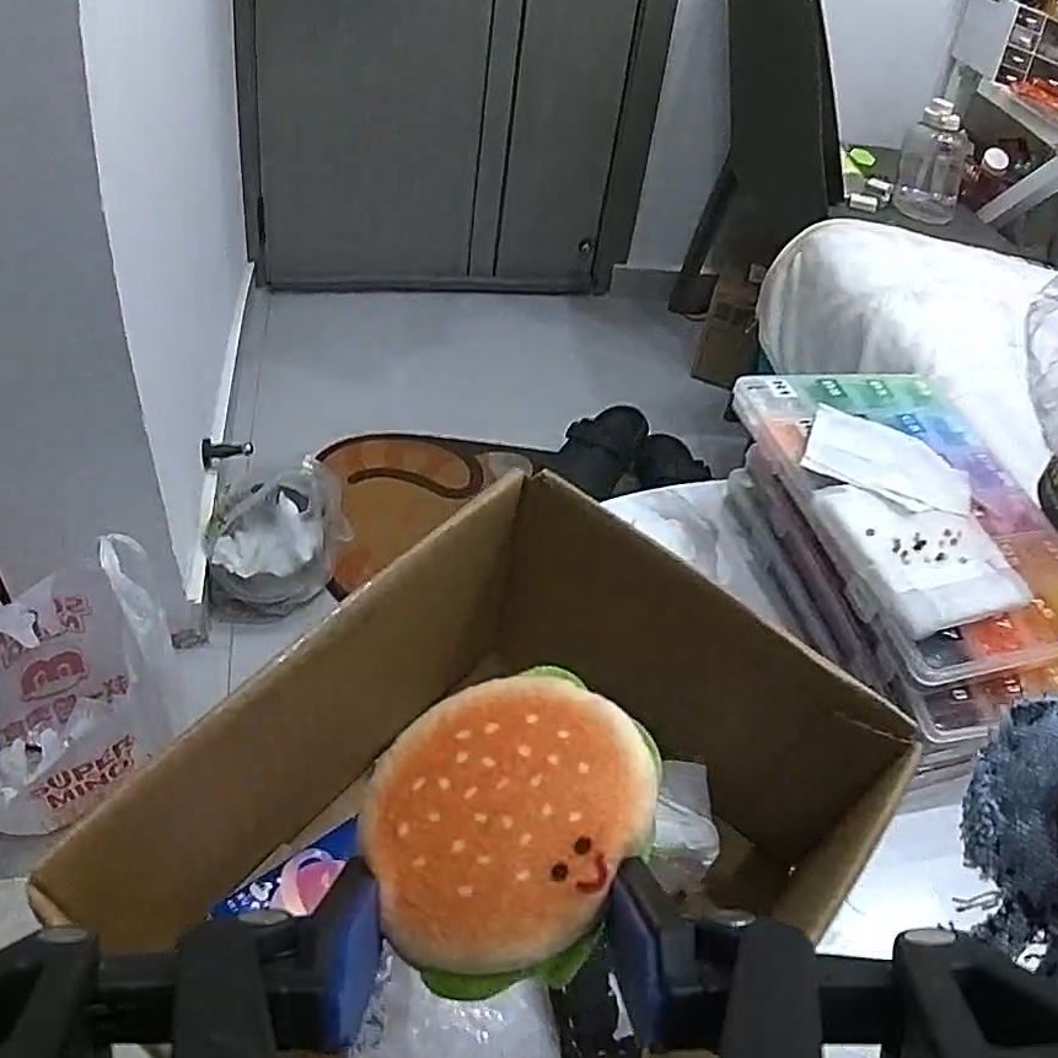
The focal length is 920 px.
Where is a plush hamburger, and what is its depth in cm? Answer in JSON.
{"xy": [510, 817], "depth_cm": 14.6}
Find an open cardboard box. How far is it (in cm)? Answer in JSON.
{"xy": [707, 639], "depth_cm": 28.6}
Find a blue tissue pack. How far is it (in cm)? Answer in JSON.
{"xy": [289, 885], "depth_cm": 26.8}
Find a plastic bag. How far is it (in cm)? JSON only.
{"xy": [55, 701], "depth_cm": 89.7}
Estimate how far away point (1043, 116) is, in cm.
121.1
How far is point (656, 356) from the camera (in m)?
1.729
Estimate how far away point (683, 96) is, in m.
1.501
